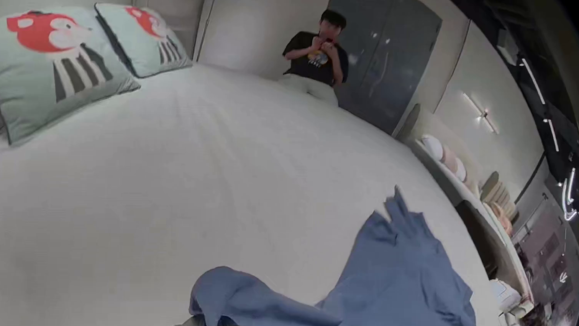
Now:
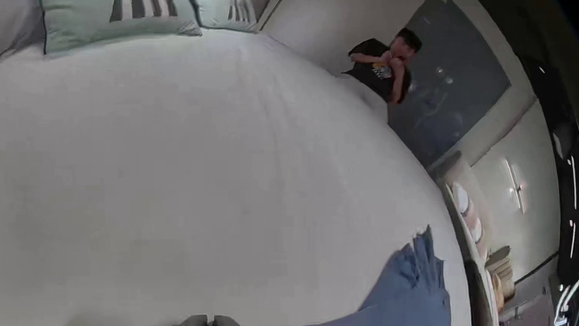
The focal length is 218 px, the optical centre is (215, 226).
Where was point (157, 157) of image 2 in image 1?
[121, 208]
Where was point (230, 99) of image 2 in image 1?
[173, 139]
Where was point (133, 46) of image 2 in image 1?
[81, 116]
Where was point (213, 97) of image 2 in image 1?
[158, 143]
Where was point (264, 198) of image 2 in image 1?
[218, 215]
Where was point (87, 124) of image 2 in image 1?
[60, 196]
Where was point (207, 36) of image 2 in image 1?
[145, 86]
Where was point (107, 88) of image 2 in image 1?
[68, 161]
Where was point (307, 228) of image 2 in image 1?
[264, 228]
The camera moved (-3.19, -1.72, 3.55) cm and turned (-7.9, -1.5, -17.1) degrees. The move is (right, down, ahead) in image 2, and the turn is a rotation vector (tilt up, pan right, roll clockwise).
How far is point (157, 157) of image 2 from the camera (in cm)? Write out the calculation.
Match in image 1: (121, 208)
Lens distortion: too large to triangulate
Depth by eye ≈ 20.1 cm
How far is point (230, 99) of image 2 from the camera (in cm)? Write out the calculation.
Match in image 1: (173, 139)
Lens distortion: too large to triangulate
Depth by eye ≈ 30.1 cm
